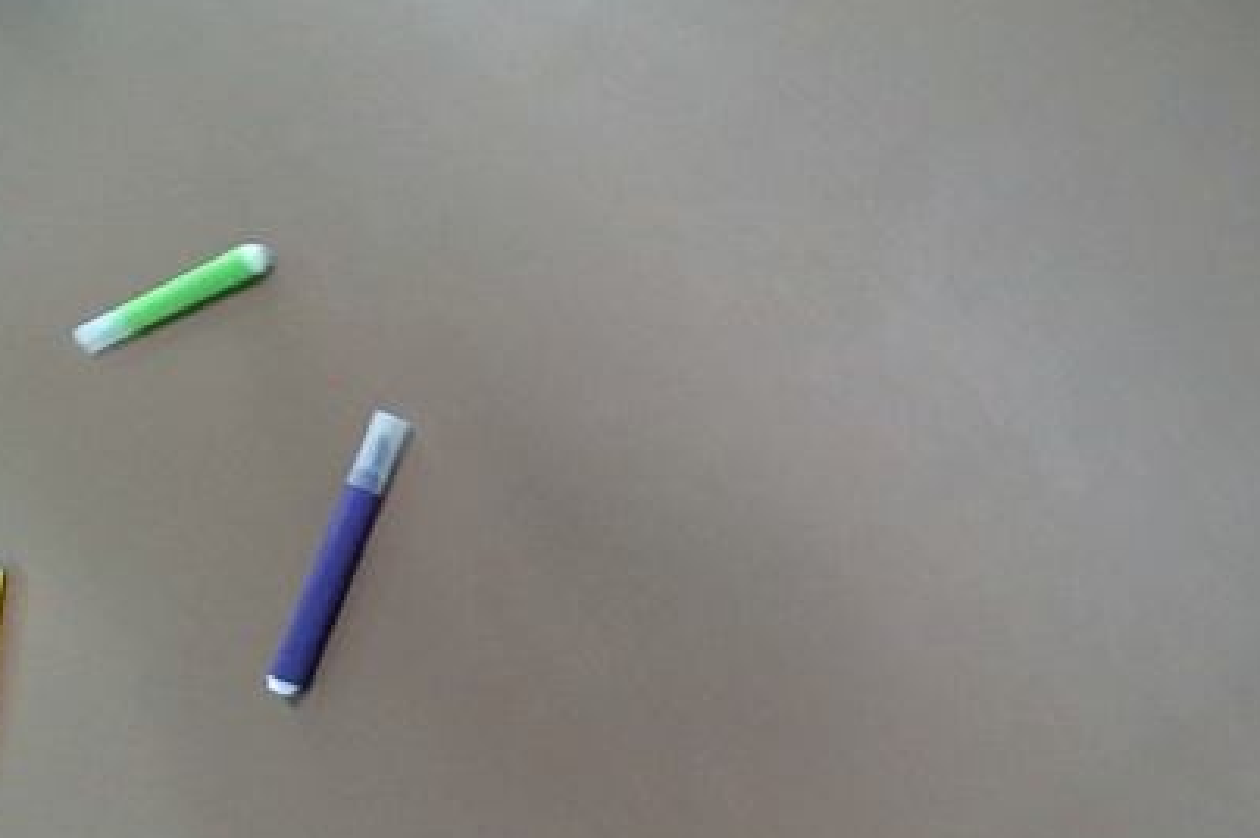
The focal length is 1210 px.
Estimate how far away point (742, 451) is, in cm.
45.5
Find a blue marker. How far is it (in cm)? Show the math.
Pixel: (389, 433)
Edges: (281, 696), (395, 418)
Apparent span = √((395 − 281)² + (696 − 418)²) = 300 px
Physical span ≈ 13.1 cm
Distance from the camera = focal length × physical span / apparent span = 1210 × 13.1 / 300 = 52.8 cm
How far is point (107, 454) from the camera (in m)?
0.639
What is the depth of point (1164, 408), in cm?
38.4
